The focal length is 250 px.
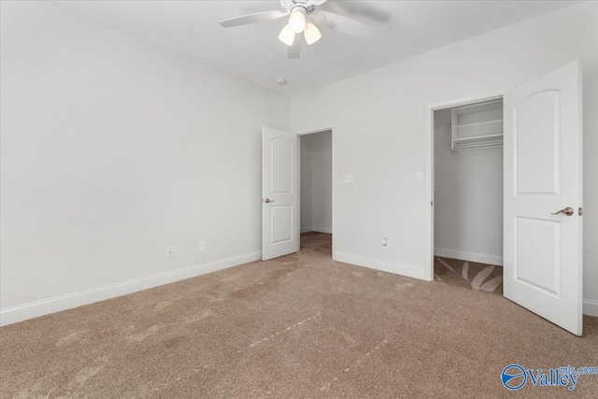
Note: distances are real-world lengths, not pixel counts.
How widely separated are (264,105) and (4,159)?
2.91 metres

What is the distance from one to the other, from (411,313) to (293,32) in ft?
8.24

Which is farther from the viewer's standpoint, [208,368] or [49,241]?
[49,241]

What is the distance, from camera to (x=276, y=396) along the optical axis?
4.20 ft

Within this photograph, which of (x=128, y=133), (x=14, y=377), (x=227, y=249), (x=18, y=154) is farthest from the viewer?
(x=227, y=249)

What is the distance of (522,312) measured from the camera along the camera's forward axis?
215 cm

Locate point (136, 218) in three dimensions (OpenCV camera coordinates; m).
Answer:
(-1.71, 0.20, 2.68)

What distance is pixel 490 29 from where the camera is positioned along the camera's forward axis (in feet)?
8.41

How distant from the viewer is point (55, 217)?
2219 mm

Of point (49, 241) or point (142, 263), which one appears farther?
point (142, 263)

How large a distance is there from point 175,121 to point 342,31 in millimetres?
2056

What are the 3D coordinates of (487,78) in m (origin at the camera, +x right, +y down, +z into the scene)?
(1.95, -1.26, 2.64)

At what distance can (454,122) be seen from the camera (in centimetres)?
375

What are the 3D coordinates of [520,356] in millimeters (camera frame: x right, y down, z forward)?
(1377, 974, 1581)

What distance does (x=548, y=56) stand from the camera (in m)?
2.33

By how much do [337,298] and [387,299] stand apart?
471 mm

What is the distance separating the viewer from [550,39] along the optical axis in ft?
7.59

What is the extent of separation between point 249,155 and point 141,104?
4.86 ft

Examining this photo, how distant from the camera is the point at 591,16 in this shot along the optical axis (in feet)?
7.03

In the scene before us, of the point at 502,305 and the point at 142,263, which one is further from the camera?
the point at 142,263

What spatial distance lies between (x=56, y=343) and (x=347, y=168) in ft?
11.1

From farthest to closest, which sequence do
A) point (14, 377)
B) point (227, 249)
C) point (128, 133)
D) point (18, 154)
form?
1. point (227, 249)
2. point (128, 133)
3. point (18, 154)
4. point (14, 377)

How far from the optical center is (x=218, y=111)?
11.1 feet
